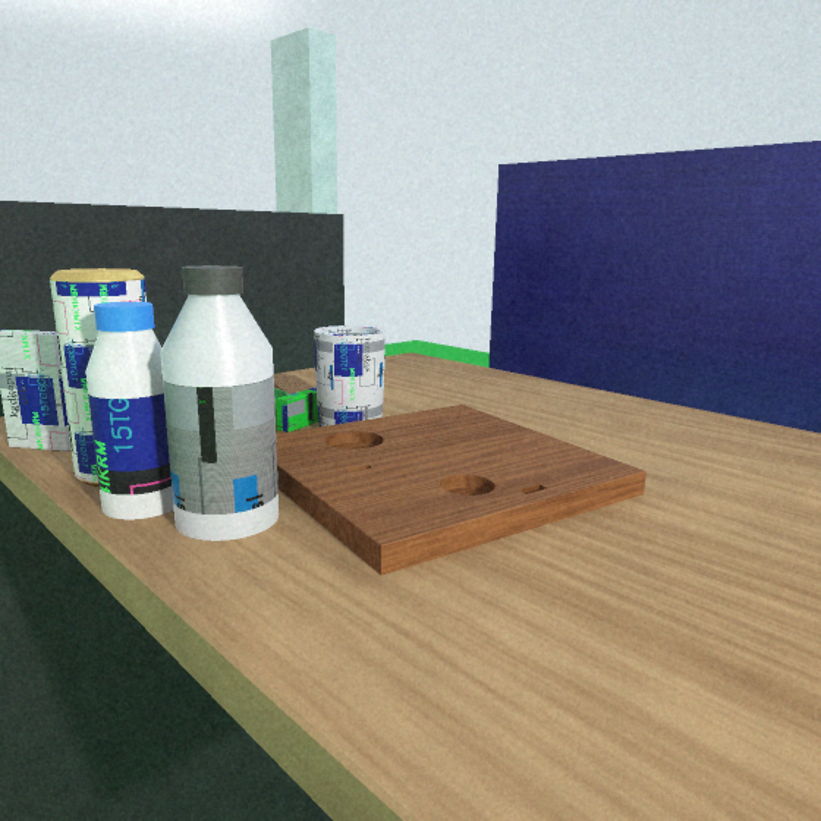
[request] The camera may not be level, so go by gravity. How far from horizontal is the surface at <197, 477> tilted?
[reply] ~90 degrees
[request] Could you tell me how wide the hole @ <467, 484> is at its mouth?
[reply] ~1.3 inches
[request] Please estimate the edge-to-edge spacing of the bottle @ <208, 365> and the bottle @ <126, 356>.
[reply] ~0.3 inches
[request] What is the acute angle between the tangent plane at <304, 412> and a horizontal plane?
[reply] ~90 degrees
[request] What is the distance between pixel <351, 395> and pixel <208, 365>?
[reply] ~7.7 inches
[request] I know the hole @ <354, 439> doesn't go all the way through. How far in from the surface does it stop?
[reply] ~0.3 inches
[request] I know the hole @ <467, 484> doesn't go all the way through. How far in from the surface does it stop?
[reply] ~0.3 inches
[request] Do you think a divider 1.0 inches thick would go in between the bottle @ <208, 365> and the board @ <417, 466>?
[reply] no
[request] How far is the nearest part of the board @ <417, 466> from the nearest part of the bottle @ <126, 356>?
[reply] ~2.2 inches
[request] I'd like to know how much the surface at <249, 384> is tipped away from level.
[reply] ~89 degrees
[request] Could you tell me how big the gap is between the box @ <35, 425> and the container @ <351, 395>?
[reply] ~7.1 inches
